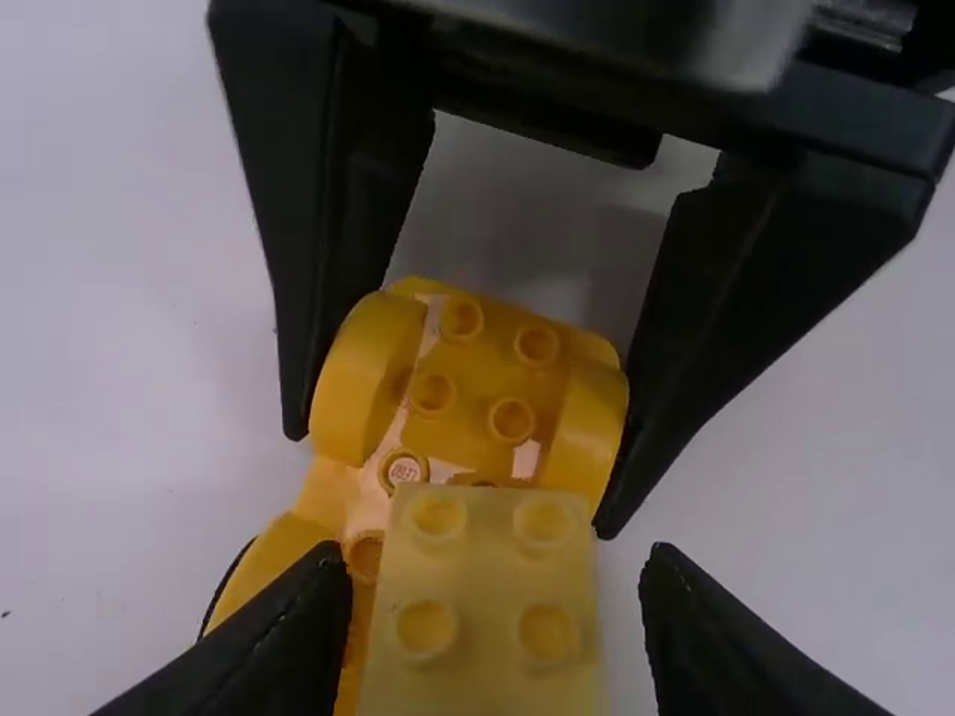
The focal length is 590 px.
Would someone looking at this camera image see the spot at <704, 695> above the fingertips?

No.

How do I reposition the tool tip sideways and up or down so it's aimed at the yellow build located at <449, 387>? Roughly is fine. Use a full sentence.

The end effector points straight at the yellow build located at <449, 387> after shifting 1 centimetre left and 2 centimetres up.

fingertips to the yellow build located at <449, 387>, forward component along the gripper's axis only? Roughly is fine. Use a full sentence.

The along-axis distance from the fingertips to the yellow build located at <449, 387> works out to 3 centimetres.

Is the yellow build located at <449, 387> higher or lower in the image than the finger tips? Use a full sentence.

The yellow build located at <449, 387> is higher in the image.

